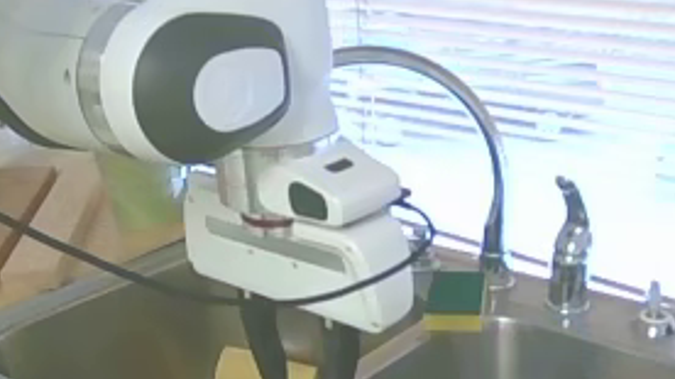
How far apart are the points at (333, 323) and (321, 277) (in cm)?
4.0
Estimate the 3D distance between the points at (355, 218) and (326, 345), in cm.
12.1
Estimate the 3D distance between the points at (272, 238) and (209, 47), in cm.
18.1
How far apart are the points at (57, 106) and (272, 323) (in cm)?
24.9
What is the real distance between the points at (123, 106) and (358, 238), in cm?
16.7
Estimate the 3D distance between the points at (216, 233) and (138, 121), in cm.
20.0
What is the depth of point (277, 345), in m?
0.755
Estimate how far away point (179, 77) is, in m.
0.513
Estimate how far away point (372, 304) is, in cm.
62.9
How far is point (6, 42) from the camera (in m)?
0.552
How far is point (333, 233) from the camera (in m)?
0.618
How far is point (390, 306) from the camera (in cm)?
64.0
